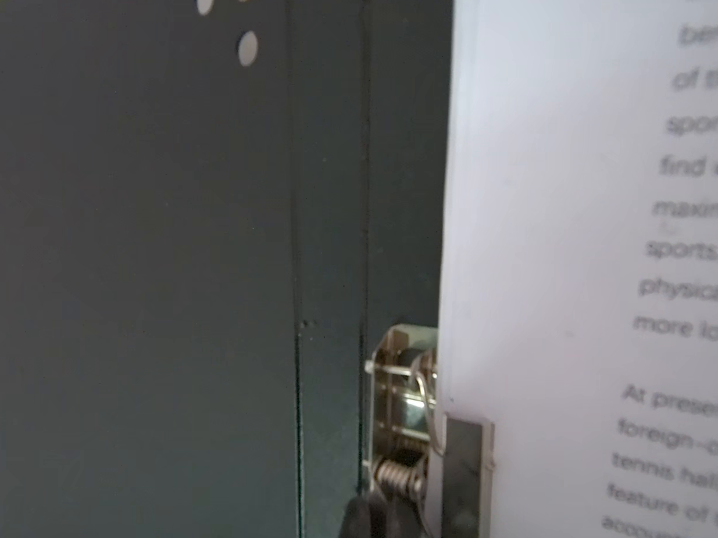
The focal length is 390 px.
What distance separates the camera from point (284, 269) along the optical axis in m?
0.120

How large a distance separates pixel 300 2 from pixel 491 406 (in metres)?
0.112

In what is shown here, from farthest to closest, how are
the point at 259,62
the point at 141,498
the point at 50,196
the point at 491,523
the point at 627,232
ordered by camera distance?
the point at 50,196, the point at 141,498, the point at 259,62, the point at 491,523, the point at 627,232

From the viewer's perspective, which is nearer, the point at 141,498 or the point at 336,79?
the point at 336,79

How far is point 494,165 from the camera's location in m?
0.083

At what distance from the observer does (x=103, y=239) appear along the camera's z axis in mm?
165

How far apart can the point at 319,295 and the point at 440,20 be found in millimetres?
71

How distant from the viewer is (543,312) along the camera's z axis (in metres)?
0.079

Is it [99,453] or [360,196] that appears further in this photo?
[99,453]

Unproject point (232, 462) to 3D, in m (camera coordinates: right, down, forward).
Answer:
(-0.044, 0.064, 0.135)

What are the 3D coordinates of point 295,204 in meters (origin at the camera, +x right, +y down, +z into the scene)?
(-0.018, -0.017, 0.116)

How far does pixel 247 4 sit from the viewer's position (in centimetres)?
12.3

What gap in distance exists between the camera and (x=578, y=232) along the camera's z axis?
75 mm

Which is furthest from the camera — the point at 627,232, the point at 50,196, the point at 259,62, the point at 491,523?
the point at 50,196

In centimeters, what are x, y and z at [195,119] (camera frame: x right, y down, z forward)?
(-5.4, -4.6, 13.7)

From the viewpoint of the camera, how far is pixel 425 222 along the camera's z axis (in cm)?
9.8

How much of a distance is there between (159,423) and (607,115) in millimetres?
168

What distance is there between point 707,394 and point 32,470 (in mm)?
282

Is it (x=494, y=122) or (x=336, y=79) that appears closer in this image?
(x=494, y=122)

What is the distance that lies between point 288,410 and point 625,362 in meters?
0.094

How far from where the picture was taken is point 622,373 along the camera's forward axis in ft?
0.247

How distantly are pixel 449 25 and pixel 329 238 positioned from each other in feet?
0.183

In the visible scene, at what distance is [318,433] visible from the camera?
12.2 cm
